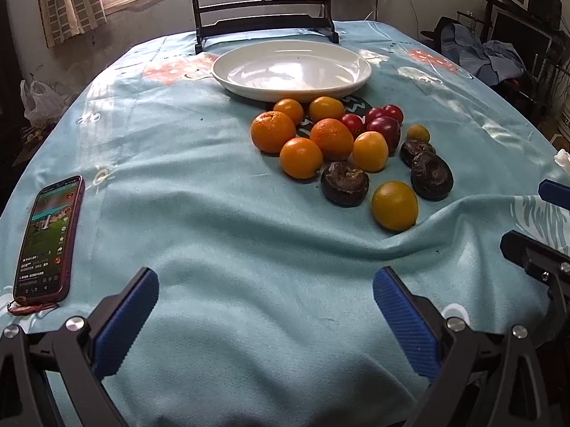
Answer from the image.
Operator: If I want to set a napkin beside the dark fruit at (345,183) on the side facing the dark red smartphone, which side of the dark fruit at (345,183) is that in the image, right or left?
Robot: Left
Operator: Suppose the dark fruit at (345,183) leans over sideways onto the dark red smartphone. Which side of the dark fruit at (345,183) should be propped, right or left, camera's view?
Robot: Left
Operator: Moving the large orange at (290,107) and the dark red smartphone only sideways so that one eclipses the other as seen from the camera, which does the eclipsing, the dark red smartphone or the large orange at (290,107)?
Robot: The dark red smartphone
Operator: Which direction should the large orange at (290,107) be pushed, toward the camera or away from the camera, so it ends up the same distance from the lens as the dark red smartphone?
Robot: Toward the camera
